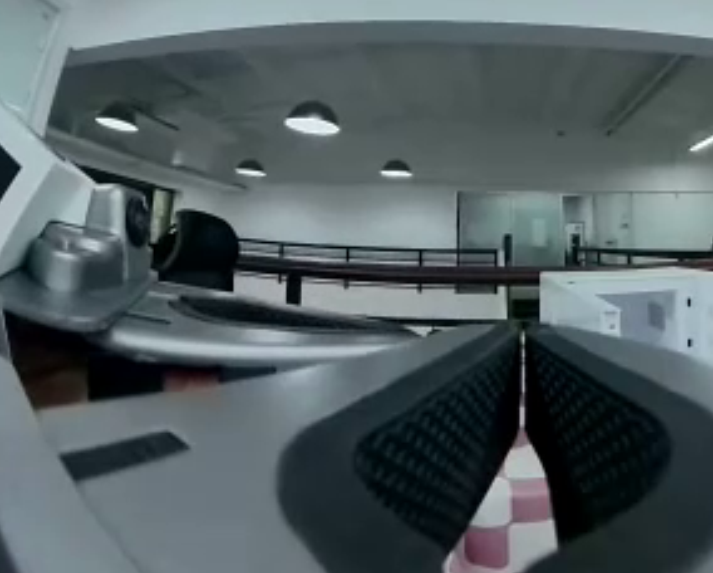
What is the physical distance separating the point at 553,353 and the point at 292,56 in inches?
193.08

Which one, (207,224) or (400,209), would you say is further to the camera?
(400,209)

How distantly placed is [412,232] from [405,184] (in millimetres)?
763

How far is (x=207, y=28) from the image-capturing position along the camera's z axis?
1889 millimetres

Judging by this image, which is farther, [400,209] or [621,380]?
[400,209]

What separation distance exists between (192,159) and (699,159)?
776.2cm

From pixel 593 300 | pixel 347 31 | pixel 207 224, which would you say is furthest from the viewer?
pixel 347 31

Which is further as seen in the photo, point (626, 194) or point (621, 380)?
point (626, 194)

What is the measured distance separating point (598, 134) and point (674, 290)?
514.6cm

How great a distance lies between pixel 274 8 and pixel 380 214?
14.826 ft

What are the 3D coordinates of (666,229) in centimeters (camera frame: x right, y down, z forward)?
(447.3, -53.1, 438.3)

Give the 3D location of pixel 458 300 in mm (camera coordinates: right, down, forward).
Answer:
(1538, 259, 6041)

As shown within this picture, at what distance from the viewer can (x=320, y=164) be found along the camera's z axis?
20.449ft

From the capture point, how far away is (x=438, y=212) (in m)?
5.89

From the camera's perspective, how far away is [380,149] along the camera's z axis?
5818mm

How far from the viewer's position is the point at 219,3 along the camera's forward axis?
6.082ft

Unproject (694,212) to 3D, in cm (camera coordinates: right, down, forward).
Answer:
(492.1, -75.3, 413.8)

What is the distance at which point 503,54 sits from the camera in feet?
10.92

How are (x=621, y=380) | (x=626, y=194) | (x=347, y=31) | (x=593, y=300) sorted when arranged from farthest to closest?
(x=626, y=194) > (x=347, y=31) > (x=593, y=300) > (x=621, y=380)

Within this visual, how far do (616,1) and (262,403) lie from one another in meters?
2.06

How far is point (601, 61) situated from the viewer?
2996 millimetres

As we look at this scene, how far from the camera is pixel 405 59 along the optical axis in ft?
12.55

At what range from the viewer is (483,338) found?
10.5 centimetres
